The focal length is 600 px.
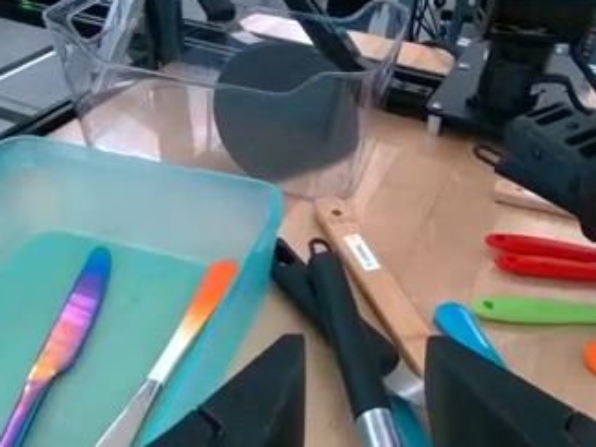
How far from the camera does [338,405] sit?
0.31 meters

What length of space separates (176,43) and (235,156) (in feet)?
0.80

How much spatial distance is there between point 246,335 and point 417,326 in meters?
0.10

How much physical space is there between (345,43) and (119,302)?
33.3 cm

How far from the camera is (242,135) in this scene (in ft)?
1.47

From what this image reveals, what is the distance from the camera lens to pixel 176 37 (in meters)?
0.64

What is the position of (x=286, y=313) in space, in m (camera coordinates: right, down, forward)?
(-0.007, 0.055, 0.363)

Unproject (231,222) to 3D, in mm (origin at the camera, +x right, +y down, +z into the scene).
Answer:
(-41, 0, 378)

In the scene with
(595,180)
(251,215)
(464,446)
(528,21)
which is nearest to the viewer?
(464,446)

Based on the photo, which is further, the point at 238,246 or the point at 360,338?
the point at 238,246

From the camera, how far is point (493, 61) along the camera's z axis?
52.9cm

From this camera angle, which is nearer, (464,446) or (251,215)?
(464,446)

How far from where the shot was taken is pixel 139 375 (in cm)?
32.1

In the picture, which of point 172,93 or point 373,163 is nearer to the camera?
point 172,93

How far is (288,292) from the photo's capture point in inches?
14.30

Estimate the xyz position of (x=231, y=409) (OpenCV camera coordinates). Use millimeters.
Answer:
(-8, 23, 74)

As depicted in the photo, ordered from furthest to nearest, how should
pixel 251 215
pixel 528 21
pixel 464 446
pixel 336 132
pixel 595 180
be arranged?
1. pixel 528 21
2. pixel 336 132
3. pixel 251 215
4. pixel 595 180
5. pixel 464 446

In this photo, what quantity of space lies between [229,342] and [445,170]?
0.26 metres

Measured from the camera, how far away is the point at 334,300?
1.107 feet

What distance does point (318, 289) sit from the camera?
34.8 centimetres

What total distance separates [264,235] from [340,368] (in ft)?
0.28

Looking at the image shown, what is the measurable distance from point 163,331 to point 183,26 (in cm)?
40.4

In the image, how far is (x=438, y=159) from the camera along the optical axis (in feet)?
1.70
